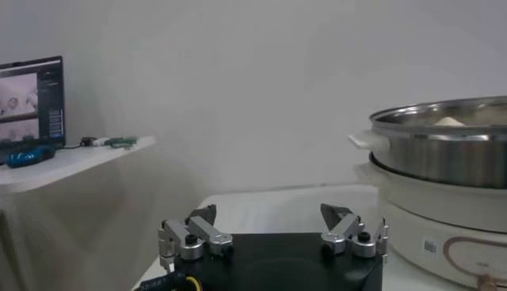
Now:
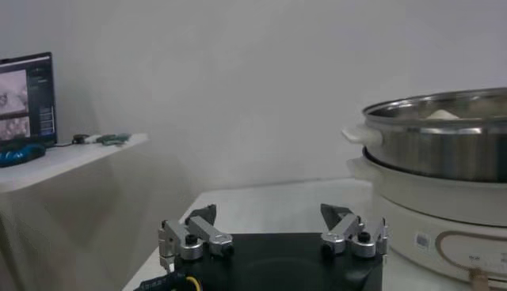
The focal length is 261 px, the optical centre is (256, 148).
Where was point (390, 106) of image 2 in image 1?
[397, 113]
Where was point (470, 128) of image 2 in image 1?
[477, 135]
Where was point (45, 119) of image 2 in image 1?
[54, 122]
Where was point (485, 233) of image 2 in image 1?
[493, 240]
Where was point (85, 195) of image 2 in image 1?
[91, 197]
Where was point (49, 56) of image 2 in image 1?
[60, 60]
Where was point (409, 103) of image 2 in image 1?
[415, 111]
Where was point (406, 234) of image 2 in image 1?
[413, 240]
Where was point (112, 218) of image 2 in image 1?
[117, 220]
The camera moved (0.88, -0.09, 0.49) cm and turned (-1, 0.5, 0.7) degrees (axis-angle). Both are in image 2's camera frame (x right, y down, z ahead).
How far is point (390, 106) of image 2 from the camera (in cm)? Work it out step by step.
Same point in image 1: (397, 113)
Lens distortion: small
Corrected for the turn = (397, 113) rotated by (1, -0.5, -0.7) degrees = (394, 107)
Disparity in x = 394 - 390 = 4 px, too small to triangulate
Estimated depth ~ 50.2 cm
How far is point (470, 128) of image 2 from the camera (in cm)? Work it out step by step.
Same point in image 1: (477, 135)
Lens distortion: small
Corrected for the turn = (477, 135) rotated by (1, -0.5, -0.7) degrees = (473, 128)
Disparity in x = 473 - 470 = 3 px, too small to triangulate
Estimated depth ~ 27.9 cm
